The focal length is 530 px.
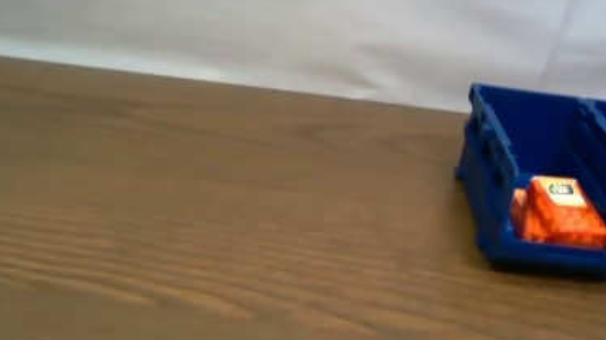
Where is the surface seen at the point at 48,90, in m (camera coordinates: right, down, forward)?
(-0.269, -0.084, 0.561)

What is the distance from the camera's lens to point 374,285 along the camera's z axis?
35.4 cm

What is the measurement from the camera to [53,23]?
60.5 centimetres

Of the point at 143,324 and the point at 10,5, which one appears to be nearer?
the point at 143,324

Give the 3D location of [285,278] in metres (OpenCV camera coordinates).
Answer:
(-0.011, 0.072, 0.350)

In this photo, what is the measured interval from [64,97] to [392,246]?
37.7 centimetres

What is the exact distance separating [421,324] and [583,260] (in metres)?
0.12

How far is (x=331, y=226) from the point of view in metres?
0.41

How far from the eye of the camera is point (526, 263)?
1.204ft

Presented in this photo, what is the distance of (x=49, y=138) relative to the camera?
0.48 meters

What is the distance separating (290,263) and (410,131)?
255 millimetres

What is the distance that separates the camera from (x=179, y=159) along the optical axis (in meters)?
0.47

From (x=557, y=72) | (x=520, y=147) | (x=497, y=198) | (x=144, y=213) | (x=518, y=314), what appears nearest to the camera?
(x=518, y=314)

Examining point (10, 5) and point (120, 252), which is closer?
point (120, 252)

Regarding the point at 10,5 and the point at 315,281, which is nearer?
the point at 315,281

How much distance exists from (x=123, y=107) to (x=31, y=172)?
140mm

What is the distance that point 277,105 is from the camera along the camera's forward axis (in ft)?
1.91

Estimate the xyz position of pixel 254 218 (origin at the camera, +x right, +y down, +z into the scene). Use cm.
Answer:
(-3.7, 3.7, 40.6)

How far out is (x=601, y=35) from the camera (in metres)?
0.55

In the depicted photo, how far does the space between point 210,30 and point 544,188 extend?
381mm

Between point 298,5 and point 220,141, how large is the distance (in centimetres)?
17.3

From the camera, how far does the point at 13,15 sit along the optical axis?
0.60m

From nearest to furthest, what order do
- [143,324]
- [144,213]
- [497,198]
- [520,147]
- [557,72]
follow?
1. [143,324]
2. [497,198]
3. [144,213]
4. [520,147]
5. [557,72]
